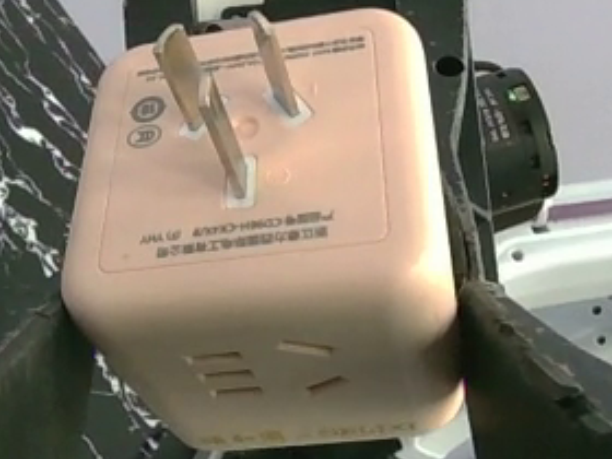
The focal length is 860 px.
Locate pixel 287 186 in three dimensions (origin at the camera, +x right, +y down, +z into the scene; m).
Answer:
(-0.003, -0.006, 0.126)

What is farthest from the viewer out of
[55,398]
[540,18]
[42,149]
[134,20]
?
[540,18]

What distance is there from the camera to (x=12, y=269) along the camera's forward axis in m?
0.57

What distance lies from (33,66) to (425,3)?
1.784 feet

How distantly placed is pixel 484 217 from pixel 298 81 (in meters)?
0.12

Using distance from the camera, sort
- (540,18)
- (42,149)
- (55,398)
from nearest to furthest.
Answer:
(55,398) → (42,149) → (540,18)

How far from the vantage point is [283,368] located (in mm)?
132

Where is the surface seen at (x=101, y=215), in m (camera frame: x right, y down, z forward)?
(-0.031, -0.002, 0.128)

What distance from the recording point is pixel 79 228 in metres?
0.13

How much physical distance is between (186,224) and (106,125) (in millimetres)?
26

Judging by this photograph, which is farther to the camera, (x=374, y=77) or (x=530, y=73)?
(x=530, y=73)

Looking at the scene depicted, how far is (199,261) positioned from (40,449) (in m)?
0.03

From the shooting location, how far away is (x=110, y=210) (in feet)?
0.42

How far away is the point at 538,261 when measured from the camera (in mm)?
404

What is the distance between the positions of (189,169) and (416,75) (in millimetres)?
40

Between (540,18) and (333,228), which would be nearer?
(333,228)

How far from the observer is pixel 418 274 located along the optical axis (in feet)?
0.38

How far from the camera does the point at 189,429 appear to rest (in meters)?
0.15

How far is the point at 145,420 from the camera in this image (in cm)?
61.2

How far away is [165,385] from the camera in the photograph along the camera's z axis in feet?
0.45

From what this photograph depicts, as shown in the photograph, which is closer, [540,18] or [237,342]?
[237,342]

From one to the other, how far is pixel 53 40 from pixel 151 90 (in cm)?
66.6

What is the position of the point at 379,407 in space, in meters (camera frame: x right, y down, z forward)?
(0.012, 0.030, 0.144)
